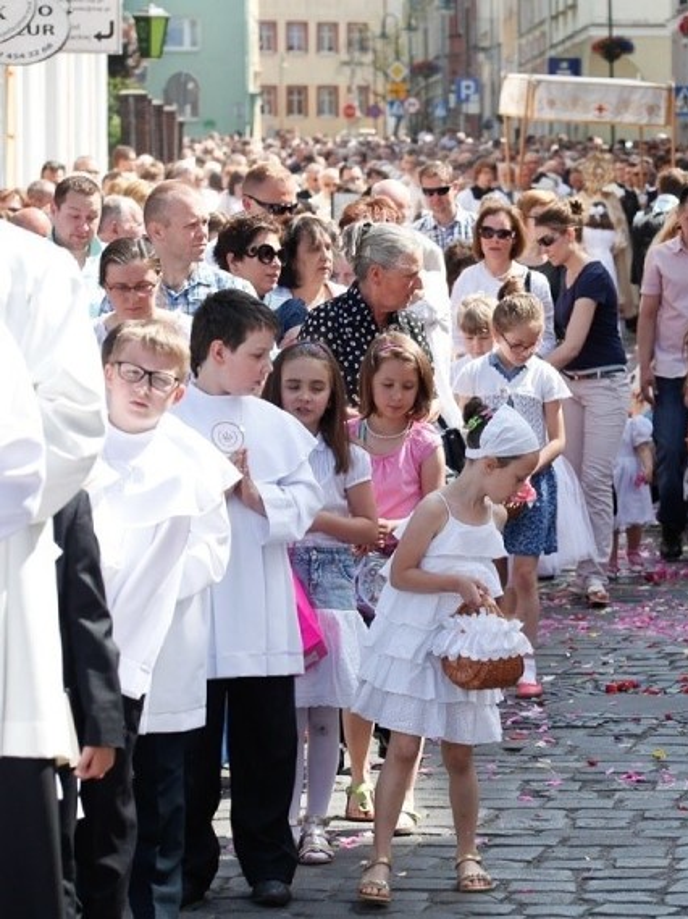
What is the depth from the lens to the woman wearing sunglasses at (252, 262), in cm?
1035.9
